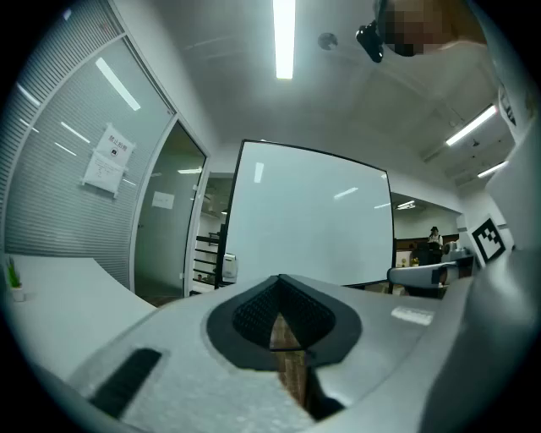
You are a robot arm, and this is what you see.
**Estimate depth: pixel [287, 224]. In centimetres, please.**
69.1 centimetres

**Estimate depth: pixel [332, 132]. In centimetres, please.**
222.2 centimetres

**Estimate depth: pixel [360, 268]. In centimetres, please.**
68.2 centimetres

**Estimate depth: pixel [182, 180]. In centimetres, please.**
152.3 centimetres

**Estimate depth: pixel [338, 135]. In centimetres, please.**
224.9 centimetres

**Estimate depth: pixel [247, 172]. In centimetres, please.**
72.2 centimetres

